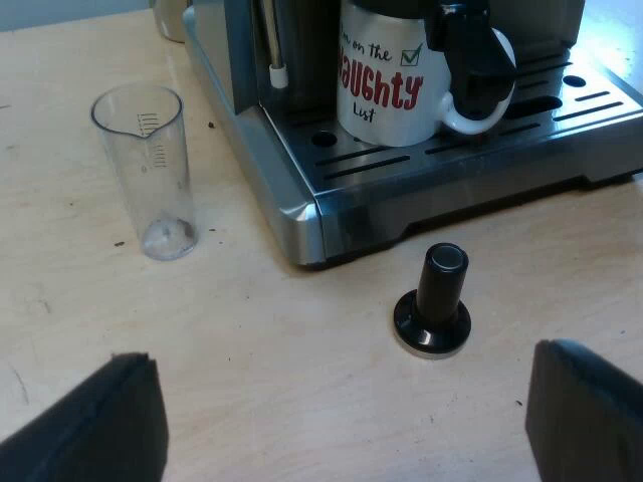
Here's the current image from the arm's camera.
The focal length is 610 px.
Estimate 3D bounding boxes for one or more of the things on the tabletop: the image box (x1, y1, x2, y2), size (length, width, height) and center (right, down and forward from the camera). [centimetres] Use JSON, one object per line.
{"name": "black coffee tamper", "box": [394, 243, 471, 358], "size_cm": [4.7, 3.6, 6.9], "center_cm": [7.0, 3.8, 36.5]}

